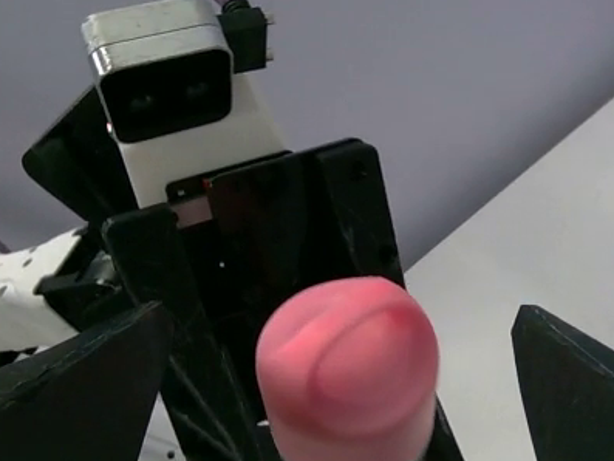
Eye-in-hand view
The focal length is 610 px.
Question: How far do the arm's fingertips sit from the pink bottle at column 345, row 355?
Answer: 1.8 cm.

